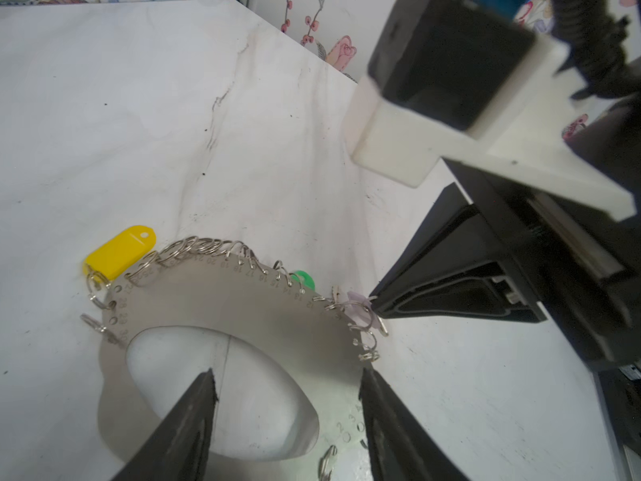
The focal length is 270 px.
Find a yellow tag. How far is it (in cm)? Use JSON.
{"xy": [115, 256], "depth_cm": 17.8}
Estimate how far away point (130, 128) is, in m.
0.250
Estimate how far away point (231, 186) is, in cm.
25.2
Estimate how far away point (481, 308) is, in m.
0.143
